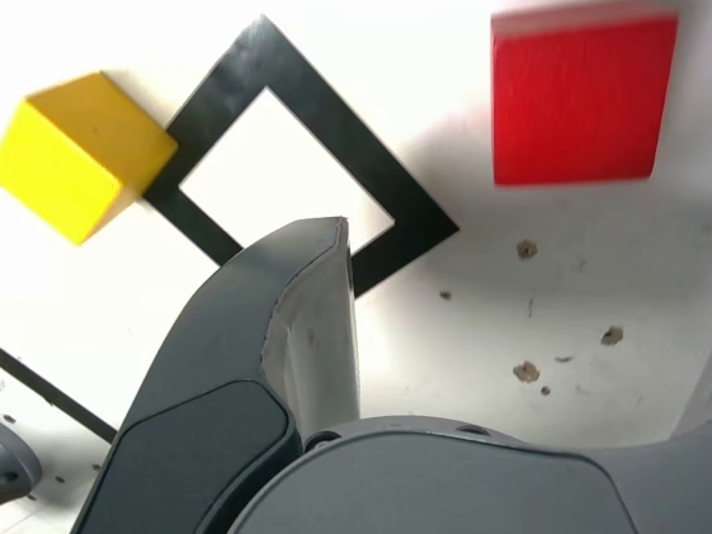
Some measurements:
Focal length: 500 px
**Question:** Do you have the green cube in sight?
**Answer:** nope

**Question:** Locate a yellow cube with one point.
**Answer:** (80, 154)

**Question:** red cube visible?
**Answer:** yep

